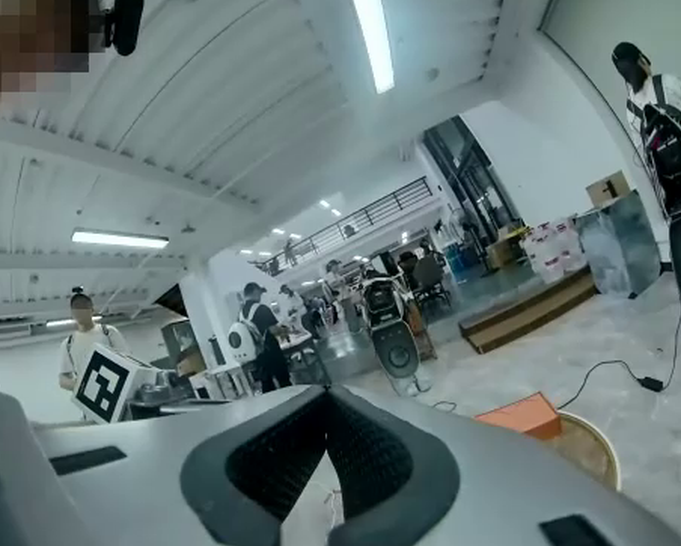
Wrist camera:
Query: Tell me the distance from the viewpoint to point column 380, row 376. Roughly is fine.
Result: 108in
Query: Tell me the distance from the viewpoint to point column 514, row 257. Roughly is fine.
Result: 150in
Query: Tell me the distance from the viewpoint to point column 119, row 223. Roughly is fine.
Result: 81in
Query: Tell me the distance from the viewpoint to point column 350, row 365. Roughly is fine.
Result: 124in
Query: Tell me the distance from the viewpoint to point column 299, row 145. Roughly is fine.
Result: 100in
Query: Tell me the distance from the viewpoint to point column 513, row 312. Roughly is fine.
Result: 88in
